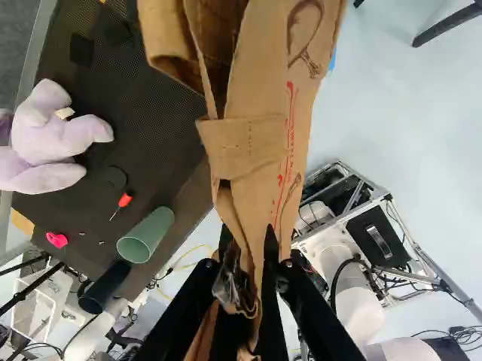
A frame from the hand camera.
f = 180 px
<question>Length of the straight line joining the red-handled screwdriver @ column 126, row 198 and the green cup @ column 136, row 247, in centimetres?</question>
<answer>The vector from the red-handled screwdriver @ column 126, row 198 to the green cup @ column 136, row 247 has a length of 17.2 cm.</answer>
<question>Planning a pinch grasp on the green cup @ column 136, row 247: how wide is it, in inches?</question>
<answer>Width-wise, the green cup @ column 136, row 247 comes in at 3.2 in.</answer>
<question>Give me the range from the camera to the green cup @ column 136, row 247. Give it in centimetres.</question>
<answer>From the viewpoint of this photo, the green cup @ column 136, row 247 is 50.5 cm away.</answer>
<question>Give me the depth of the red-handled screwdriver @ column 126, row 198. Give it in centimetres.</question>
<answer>Relative to the camera, the red-handled screwdriver @ column 126, row 198 sits at a depth of 57.8 cm.</answer>
